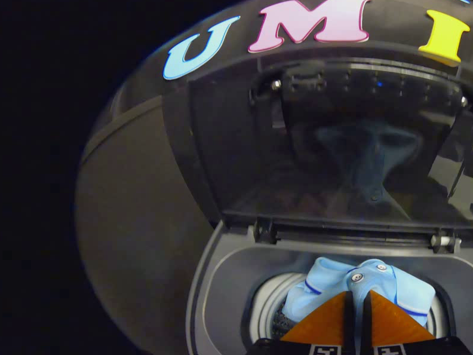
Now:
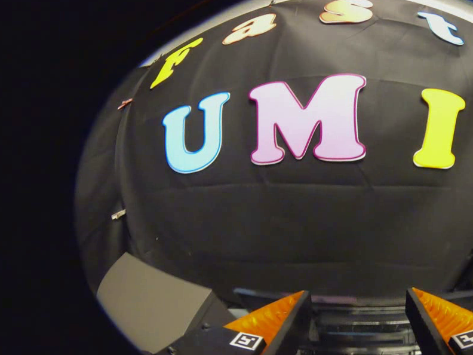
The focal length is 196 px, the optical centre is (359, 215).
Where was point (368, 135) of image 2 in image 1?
[372, 27]
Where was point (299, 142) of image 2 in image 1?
[301, 31]
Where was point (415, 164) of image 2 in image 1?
[421, 50]
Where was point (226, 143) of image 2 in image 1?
[226, 44]
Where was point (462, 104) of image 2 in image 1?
[466, 28]
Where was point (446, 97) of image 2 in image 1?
[451, 20]
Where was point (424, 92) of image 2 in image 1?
[429, 11]
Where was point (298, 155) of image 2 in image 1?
[298, 40]
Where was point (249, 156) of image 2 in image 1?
[247, 48]
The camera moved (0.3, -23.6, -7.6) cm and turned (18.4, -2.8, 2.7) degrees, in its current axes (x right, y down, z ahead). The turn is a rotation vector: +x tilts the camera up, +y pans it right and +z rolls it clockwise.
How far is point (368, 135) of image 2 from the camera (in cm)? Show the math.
In image 1: (372, 27)
Lens distortion: too large to triangulate
Estimated depth ~ 54.3 cm
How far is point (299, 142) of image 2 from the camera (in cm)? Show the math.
In image 1: (301, 31)
Lens distortion: too large to triangulate
Estimated depth ~ 53.3 cm
